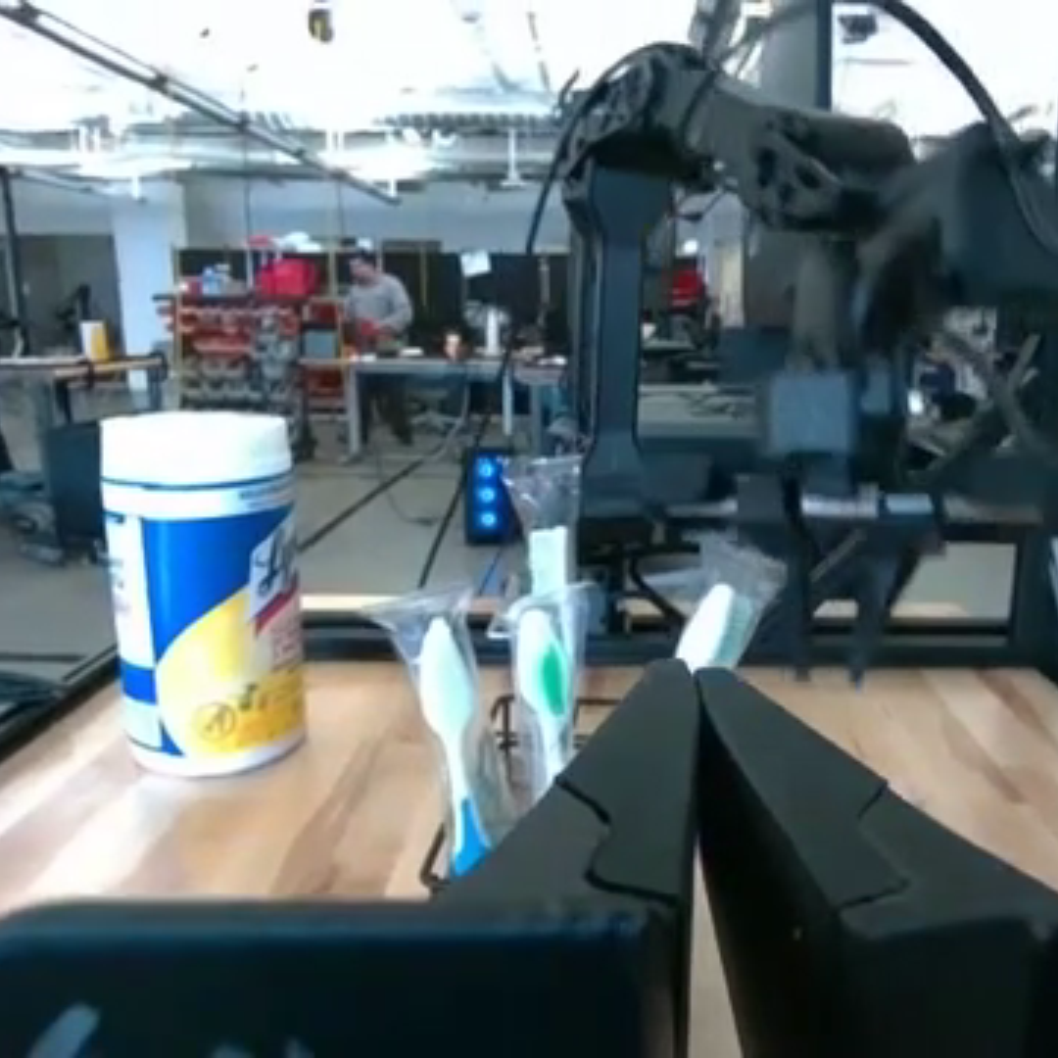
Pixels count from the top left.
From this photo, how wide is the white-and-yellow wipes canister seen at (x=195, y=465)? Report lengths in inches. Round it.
Probably around 4 in.
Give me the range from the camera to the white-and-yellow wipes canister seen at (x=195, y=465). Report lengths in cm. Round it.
Close to 51 cm.
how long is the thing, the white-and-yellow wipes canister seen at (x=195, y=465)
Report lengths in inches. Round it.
8 in end to end.
